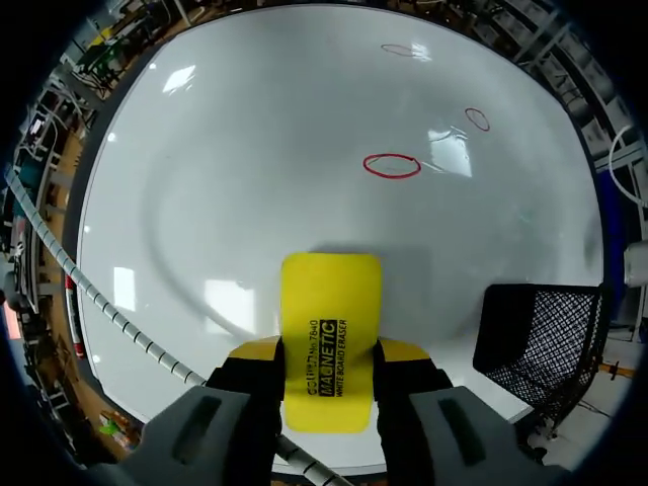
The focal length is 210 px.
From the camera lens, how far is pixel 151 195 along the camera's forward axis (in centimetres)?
13.0

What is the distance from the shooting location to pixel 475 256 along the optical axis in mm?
130

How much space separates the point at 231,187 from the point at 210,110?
0.288ft

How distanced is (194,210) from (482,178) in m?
0.224

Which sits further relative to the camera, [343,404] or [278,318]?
[278,318]

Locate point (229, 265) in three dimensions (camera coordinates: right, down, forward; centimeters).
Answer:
(-6.4, 1.2, 12.7)

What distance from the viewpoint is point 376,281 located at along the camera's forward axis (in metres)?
0.095

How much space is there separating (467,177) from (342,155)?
0.099 m

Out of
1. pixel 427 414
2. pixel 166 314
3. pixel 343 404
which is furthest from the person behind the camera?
pixel 166 314

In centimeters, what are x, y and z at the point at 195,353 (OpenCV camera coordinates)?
(-9.8, 7.8, 12.0)

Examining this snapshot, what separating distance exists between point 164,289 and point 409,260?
0.580 ft

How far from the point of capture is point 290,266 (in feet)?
0.314

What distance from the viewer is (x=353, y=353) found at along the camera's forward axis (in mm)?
90

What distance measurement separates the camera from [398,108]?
14.0 centimetres

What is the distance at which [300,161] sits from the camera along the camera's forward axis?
134 millimetres

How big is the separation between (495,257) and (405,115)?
133 millimetres

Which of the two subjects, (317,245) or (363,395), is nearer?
(363,395)

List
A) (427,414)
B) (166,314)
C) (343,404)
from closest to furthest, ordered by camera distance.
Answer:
1. (427,414)
2. (343,404)
3. (166,314)

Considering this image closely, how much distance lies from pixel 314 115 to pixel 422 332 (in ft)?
0.563

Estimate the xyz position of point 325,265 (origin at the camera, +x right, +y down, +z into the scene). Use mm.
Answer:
(-2, 8, 95)

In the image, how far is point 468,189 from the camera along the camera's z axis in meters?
0.135

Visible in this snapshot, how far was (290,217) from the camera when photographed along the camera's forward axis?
5.13 inches

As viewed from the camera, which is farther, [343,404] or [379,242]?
[379,242]
